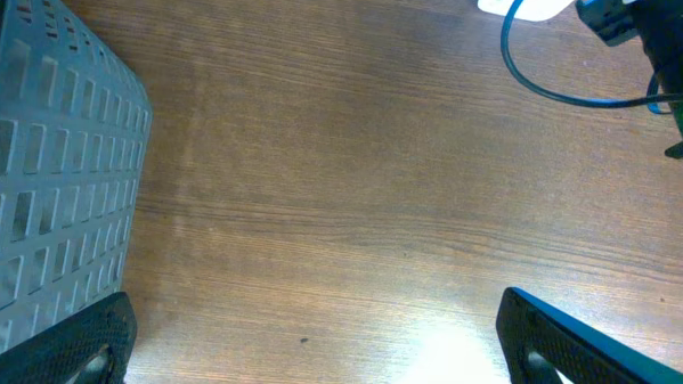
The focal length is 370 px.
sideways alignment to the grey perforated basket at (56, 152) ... left: 0.159 m
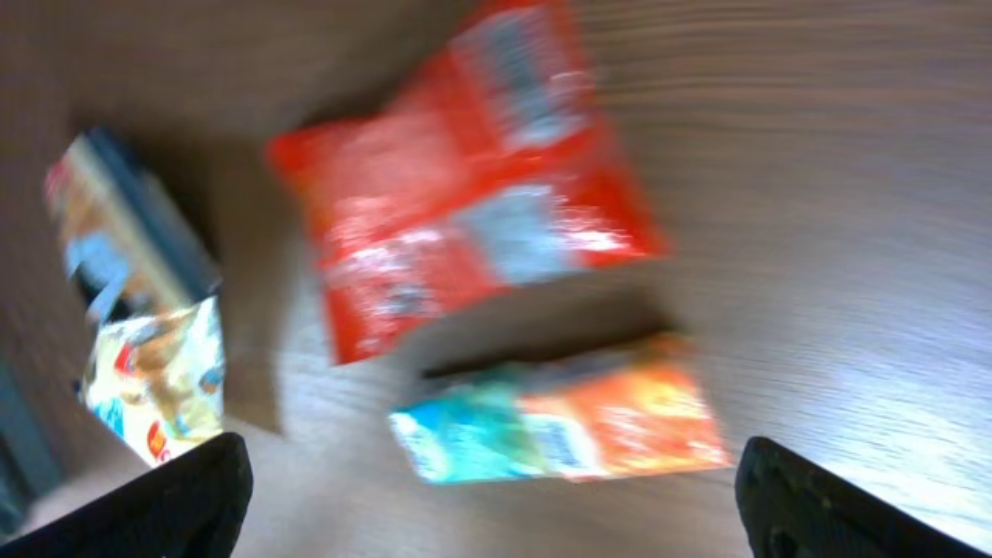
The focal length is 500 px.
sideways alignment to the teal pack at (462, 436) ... left: 0.015 m
